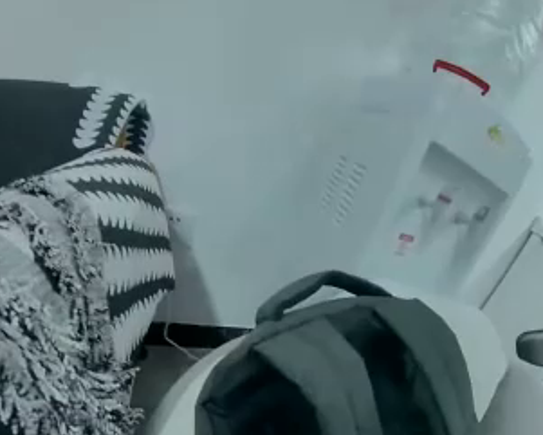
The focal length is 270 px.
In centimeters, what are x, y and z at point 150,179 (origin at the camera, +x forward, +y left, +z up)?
(47.1, 19.7, 6.7)

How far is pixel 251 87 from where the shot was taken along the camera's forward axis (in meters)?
0.608

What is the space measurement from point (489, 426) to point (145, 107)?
96.4cm

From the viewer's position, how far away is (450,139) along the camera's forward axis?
1.178 ft

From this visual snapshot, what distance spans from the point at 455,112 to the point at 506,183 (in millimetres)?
191

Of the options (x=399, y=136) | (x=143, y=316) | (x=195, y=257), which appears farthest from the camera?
(x=195, y=257)

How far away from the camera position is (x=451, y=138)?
0.357 metres

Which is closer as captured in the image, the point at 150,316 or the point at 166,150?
the point at 150,316

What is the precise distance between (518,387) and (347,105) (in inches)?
29.72

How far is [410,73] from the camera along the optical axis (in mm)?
400

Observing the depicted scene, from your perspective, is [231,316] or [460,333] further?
[231,316]

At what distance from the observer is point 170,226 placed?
67.9cm

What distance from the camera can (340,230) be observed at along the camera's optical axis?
1.696 ft

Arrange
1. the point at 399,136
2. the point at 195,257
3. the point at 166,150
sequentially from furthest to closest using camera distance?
1. the point at 195,257
2. the point at 166,150
3. the point at 399,136

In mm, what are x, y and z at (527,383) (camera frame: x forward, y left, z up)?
(332, -536, -327)

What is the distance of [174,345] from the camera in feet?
2.617

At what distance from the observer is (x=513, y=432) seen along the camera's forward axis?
280mm

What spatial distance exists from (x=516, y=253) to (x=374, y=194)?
3.421ft

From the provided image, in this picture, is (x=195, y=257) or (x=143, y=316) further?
(x=195, y=257)

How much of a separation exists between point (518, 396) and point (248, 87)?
2.899 ft

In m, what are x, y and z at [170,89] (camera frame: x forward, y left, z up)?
(0.587, 0.213, 0.267)

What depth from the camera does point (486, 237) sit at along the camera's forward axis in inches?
16.94

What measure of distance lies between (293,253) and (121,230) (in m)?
0.507
